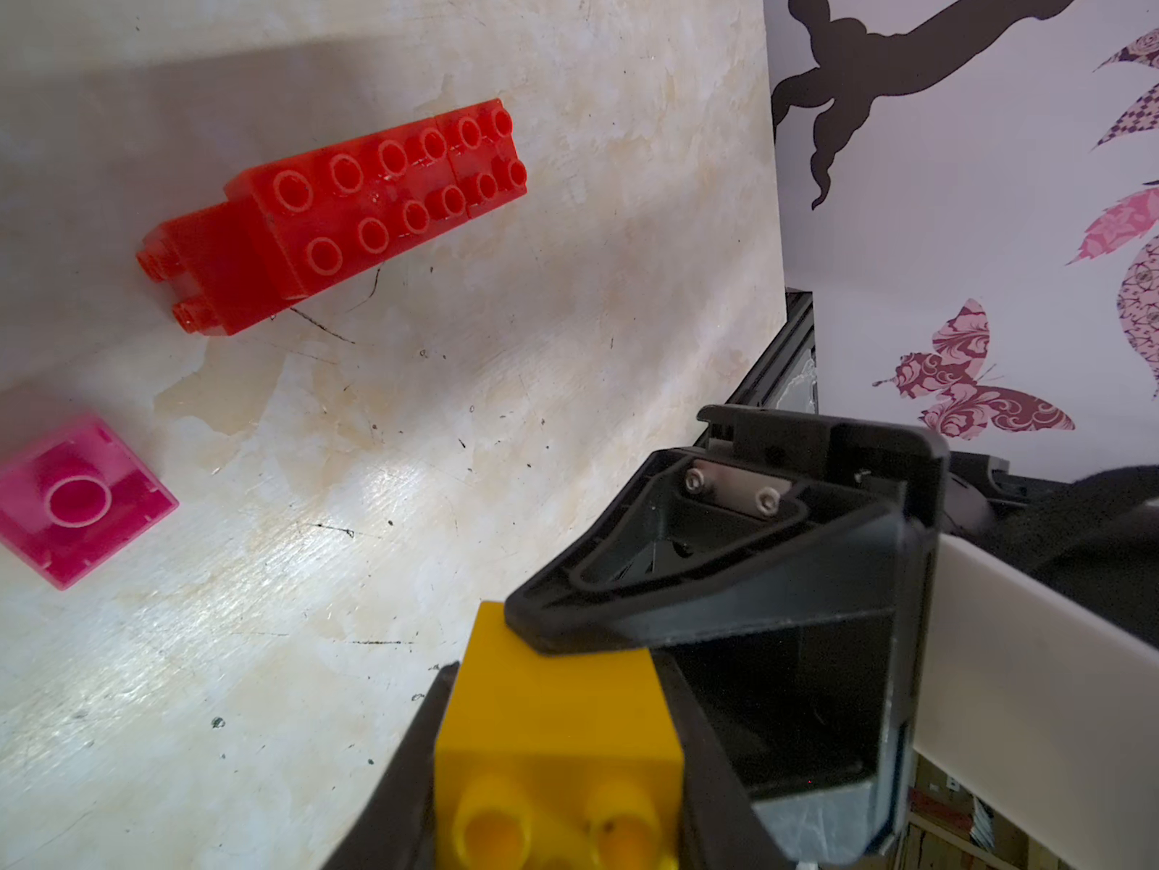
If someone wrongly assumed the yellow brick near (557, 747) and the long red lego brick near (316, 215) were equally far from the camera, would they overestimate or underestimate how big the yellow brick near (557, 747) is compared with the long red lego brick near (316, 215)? overestimate
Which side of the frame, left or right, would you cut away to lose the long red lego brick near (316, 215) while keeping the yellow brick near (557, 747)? left
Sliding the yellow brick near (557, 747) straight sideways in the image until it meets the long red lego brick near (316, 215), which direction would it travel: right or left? left
